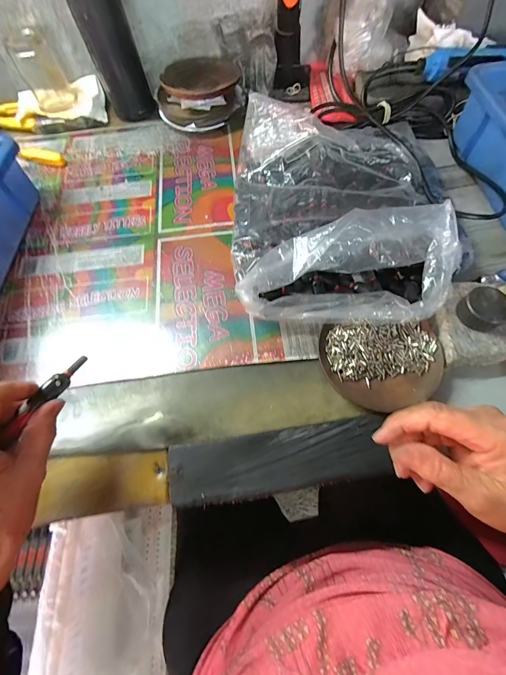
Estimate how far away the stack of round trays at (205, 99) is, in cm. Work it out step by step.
Edges: (156, 95), (244, 95)
Physical span ~ 13.4 cm
Apparent span = 244 - 156 = 88 px
Focal length ~ 300 px
Distance = focal length * physical span / apparent span = 300 * 13.4 / 88 = 45.7 cm
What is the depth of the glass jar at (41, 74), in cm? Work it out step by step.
Edges: (17, 29), (66, 111)
Physical span ~ 14.3 cm
Apparent span = sqrt((66 - 17)**2 + (111 - 29)**2) = 96 px
Distance = focal length * physical span / apparent span = 300 * 14.3 / 96 = 44.7 cm
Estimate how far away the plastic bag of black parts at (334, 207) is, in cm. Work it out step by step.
Edges: (232, 241), (461, 241)
Physical span ~ 26.2 cm
Apparent span = 461 - 232 = 229 px
Distance = focal length * physical span / apparent span = 300 * 26.2 / 229 = 34.3 cm
